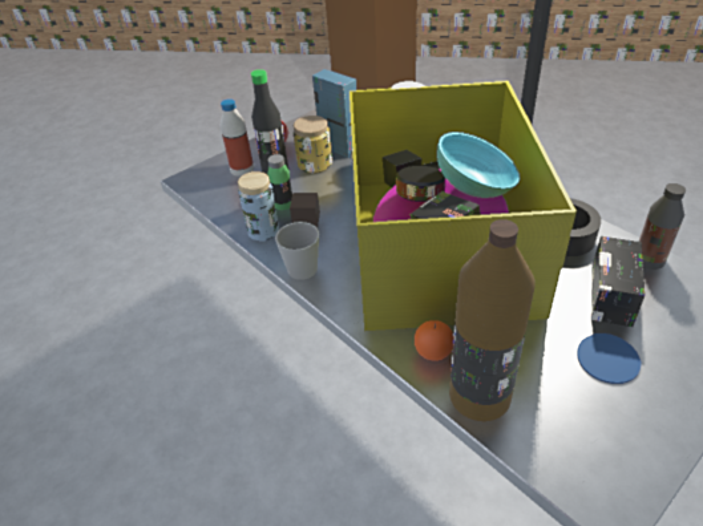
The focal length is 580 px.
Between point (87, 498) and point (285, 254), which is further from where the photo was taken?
point (87, 498)

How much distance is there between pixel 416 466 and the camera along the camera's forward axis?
172.8cm

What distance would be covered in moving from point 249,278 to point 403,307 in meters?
1.528

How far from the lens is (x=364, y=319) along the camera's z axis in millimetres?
924

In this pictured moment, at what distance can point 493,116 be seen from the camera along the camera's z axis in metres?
1.125

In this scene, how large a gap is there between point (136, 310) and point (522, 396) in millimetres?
1784

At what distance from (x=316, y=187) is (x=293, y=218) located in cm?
13.9

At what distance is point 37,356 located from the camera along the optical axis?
2.127 meters

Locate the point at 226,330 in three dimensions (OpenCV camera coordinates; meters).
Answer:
(-0.456, 0.245, 2.162)

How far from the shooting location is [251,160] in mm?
1288

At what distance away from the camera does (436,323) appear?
2.869 feet

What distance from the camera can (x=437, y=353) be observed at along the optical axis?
860 millimetres

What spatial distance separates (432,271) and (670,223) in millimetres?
413

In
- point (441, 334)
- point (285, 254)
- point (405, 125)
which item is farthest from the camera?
point (405, 125)

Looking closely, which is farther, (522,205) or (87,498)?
(87,498)

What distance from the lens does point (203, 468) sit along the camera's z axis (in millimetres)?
1771

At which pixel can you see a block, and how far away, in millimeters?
(304,207), 1111 millimeters

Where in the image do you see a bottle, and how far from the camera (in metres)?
(266, 122), 1.184 metres

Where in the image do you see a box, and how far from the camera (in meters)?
(335, 108), 1.251 meters

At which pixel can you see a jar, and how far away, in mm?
(258, 206), 1060 mm

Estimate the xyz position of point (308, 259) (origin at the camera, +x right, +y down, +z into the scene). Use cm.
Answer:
(-7.2, -0.6, 100.3)
